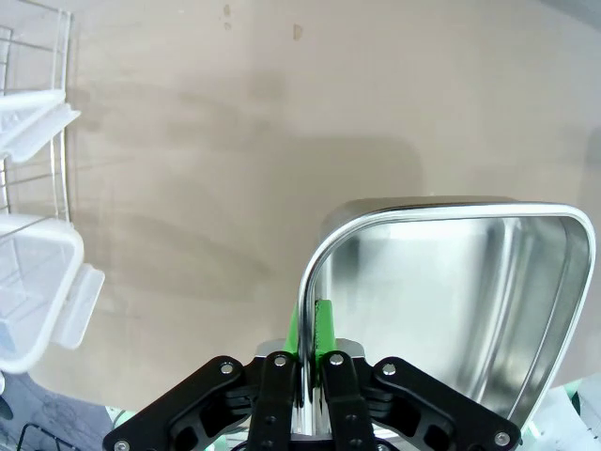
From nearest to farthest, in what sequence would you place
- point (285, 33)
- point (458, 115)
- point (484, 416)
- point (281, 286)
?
point (484, 416)
point (285, 33)
point (458, 115)
point (281, 286)

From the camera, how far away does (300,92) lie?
0.248 meters

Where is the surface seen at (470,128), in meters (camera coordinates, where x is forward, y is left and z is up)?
(0.258, -0.145, 0.083)

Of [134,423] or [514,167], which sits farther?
[514,167]

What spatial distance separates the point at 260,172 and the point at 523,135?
9.45 inches

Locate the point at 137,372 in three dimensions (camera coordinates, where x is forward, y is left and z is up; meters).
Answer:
(0.328, 0.183, -0.164)

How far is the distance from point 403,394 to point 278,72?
231 mm

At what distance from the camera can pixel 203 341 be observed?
0.314m

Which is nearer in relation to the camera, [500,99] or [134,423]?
[134,423]

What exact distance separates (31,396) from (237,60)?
235.5cm

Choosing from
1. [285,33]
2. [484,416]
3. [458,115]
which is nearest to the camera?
[484,416]

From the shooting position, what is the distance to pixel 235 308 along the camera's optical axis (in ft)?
0.993

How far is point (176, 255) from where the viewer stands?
28.6 cm

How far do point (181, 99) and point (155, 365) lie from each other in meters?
0.271

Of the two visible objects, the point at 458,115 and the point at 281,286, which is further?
the point at 281,286

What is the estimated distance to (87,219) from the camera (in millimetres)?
274

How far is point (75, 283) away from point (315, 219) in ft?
0.637

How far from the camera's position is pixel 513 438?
0.062 m

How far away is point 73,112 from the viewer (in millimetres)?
182

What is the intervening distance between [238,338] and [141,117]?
0.719ft

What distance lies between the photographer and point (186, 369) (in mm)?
325

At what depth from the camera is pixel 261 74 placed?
0.797 feet

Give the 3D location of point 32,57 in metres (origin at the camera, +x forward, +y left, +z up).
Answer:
(0.223, 0.258, 0.162)
